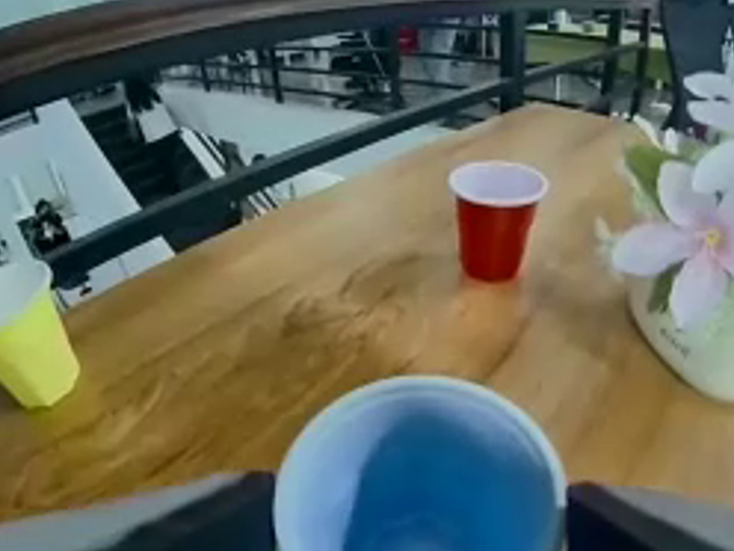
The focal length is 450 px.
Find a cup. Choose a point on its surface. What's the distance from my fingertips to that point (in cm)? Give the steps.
Where the fingertips would meet: pixel (383, 474), depth ≈ 10.7 cm
Cup: pixel (495, 232), depth ≈ 33.2 cm
Forward = object depth - fingertip depth = 33.2 - 10.7 = 22.5 cm
Right of the fingertips ≈ 7.0 cm
Down from the fingertips ≈ -7.6 cm
Straight-line distance = √(forward² + right² + down²) = √(22.5² + 7.0² + (-7.6)²) = 24.8 cm
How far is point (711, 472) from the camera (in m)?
0.21
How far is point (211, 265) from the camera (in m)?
0.39
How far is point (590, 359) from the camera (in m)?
0.29
